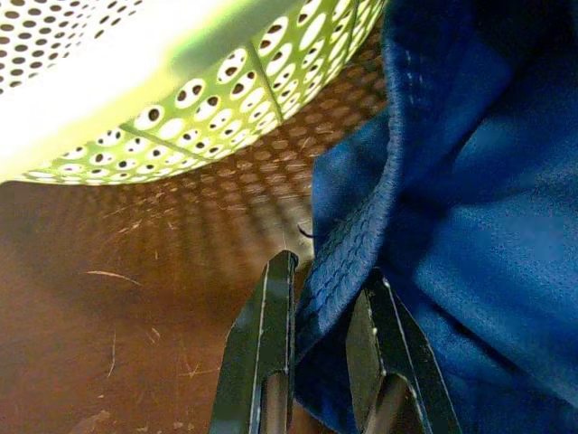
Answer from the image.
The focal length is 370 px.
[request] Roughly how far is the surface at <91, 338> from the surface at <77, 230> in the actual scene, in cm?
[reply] 6.0
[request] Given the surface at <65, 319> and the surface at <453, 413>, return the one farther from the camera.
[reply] surface at <65, 319>
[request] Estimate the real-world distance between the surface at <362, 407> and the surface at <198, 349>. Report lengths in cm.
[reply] 9.2
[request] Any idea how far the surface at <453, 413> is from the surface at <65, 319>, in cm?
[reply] 18.1
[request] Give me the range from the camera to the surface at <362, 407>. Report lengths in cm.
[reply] 7.3
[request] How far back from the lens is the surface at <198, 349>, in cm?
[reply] 14.8
